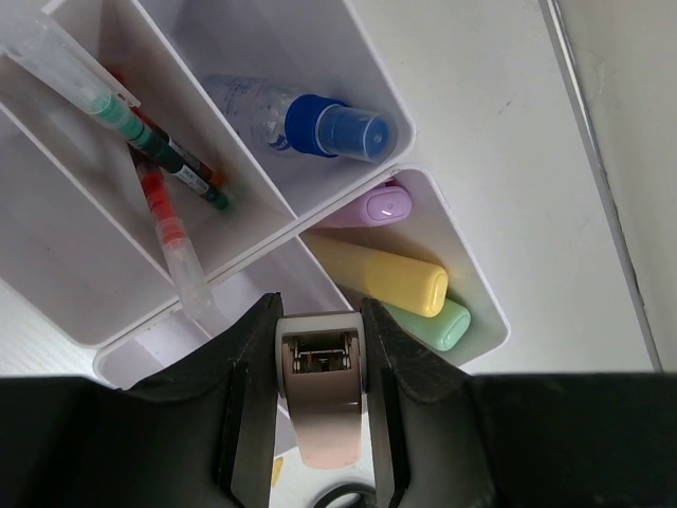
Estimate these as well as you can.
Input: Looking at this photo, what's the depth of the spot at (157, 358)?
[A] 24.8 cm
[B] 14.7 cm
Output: [A] 24.8 cm
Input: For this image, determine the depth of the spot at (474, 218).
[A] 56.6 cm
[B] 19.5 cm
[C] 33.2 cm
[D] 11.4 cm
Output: [C] 33.2 cm
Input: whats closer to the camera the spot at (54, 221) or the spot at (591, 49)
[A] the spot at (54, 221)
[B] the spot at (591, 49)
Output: [A] the spot at (54, 221)
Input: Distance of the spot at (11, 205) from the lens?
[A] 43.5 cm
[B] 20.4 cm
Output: [B] 20.4 cm
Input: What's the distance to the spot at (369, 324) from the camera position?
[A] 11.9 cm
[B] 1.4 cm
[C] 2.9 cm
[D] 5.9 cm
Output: [A] 11.9 cm
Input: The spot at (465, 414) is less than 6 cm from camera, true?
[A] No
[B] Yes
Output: [B] Yes
